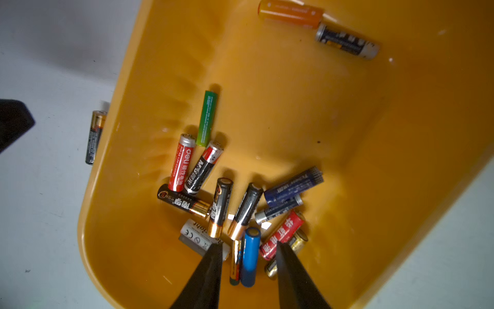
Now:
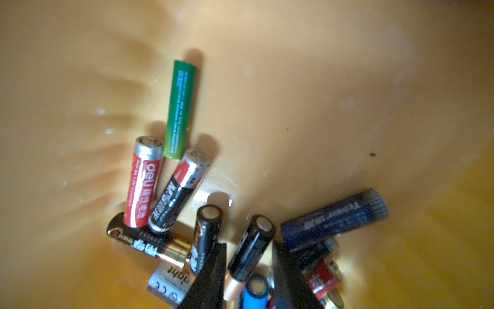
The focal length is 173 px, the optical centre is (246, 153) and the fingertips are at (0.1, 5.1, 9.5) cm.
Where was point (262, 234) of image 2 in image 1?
[255, 192]
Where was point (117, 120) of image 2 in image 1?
[170, 123]
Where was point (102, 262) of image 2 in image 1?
[151, 217]
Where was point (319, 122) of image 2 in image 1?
[286, 124]
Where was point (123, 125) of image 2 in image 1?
[173, 127]
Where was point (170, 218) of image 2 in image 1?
[199, 183]
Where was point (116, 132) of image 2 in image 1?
[169, 131]
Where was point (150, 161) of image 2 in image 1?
[188, 147]
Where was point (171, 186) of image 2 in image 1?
[200, 162]
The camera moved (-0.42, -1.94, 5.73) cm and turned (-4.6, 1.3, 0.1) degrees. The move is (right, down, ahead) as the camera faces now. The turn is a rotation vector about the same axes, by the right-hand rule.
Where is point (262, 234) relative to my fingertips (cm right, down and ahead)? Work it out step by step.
In image 1: (255, 192)
Lens distortion: small
With the camera's turn undone = (255, 192) rotated by (4.6, -1.3, -0.1) degrees = (251, 178)
Parallax in y = 178 - 234 = -56 px
Pixels from centre = 178 - 153 = 25 px
Depth = (focal length * move down - pixels from centre * move ahead) / parallax = (173 * (-1.94) - 25 * 5.73) / (-56) = (-335.62 - 143.25) / (-56) = -478.87 / (-56) = 8.6 cm
Right of the camera: about 0.8 cm
Down from the camera: about 3.7 cm
From the fingertips = (right, down, depth) - fingertips = (0.8, 3.7, 8.6) - (0.1, 5.1, 9.5) = (0.7, -1.4, -0.9) cm
Would the fingertips close on that exact spot? maybe
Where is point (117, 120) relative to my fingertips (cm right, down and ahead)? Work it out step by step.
In image 1: (170, 123)
Lens distortion: small
With the camera's turn undone = (170, 123) rotated by (4.6, -1.3, -0.1) degrees = (164, 108)
Parallax in x = 164 - 117 = 47 px
Pixels from centre = 164 - 246 = -82 px
Depth = (focal length * move right - pixels from centre * move ahead) / parallax = (173 * (-0.42) - (-82) * 5.73) / 47 = (-72.66 - (-469.86)) / 47 = 397.2 / 47 = 8.5 cm
Right of the camera = (x - centre x) * depth / focal length = (117 - 246) * 8.5 / 173 = -6.3 cm
Down from the camera = (y - centre y) * depth / focal length = (120 - 153) * 8.5 / 173 = -1.6 cm
From the fingertips = (right, down, depth) - fingertips = (-6.3, -1.6, 8.5) - (0.1, 5.1, 9.5) = (-6.4, -6.7, -1.0) cm
Would the fingertips close on that exact spot? no
